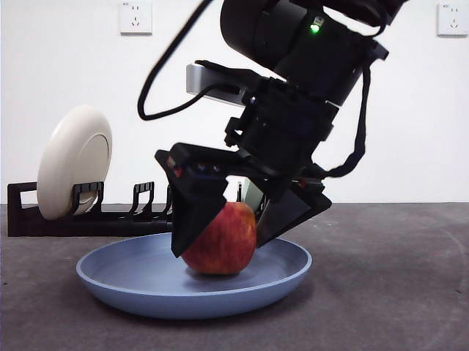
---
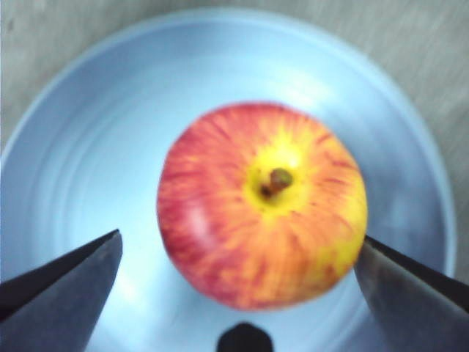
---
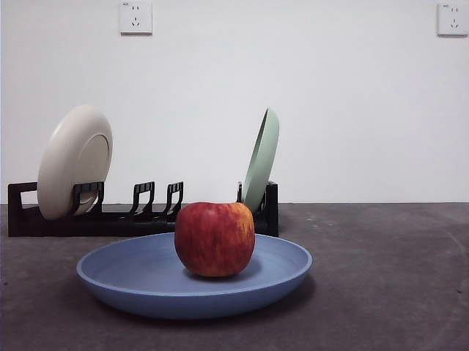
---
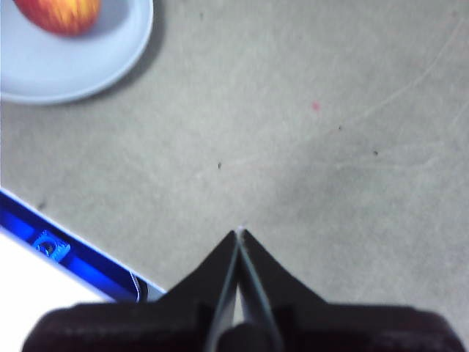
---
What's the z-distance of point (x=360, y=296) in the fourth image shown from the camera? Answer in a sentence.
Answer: From the lens, point (x=360, y=296) in the fourth image shown is about 35.5 cm away.
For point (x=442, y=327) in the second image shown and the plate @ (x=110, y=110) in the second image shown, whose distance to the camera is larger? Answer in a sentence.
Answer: Looking at point (x=442, y=327) in the second image shown and the plate @ (x=110, y=110) in the second image shown, the one further back is the plate @ (x=110, y=110) in the second image shown.
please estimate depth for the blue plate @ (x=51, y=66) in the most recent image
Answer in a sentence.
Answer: From where the picture was taken, the blue plate @ (x=51, y=66) in the most recent image is about 31.2 cm away.
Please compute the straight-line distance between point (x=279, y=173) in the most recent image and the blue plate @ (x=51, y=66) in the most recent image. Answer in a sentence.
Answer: The direct distance between point (x=279, y=173) in the most recent image and the blue plate @ (x=51, y=66) in the most recent image works out to 24.5 cm.
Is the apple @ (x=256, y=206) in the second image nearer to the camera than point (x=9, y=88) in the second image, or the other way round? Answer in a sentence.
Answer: Between point (x=9, y=88) in the second image and the apple @ (x=256, y=206) in the second image, the one closer to the camera is the apple @ (x=256, y=206) in the second image.
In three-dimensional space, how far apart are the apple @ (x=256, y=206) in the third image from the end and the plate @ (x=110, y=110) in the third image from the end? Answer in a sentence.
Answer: A straight line from the apple @ (x=256, y=206) in the third image from the end to the plate @ (x=110, y=110) in the third image from the end would be 12.3 cm long.
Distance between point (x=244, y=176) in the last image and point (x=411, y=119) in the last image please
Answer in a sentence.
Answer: From point (x=244, y=176) in the last image to point (x=411, y=119) in the last image it is 22.6 cm.
